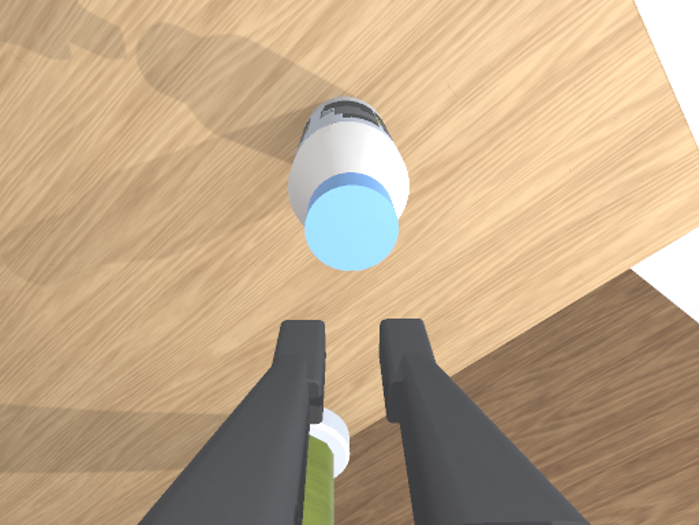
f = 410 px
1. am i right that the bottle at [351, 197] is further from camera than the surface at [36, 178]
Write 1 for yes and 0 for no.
0
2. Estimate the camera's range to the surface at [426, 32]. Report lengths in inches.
Looks like 8.4 inches.
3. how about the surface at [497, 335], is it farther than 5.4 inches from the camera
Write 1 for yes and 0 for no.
1
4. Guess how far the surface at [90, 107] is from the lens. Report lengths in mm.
Somewhere near 227 millimeters.
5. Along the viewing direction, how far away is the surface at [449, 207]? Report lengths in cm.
26.2 centimeters, roughly.
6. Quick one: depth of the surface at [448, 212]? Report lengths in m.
Somewhere near 0.263 meters.
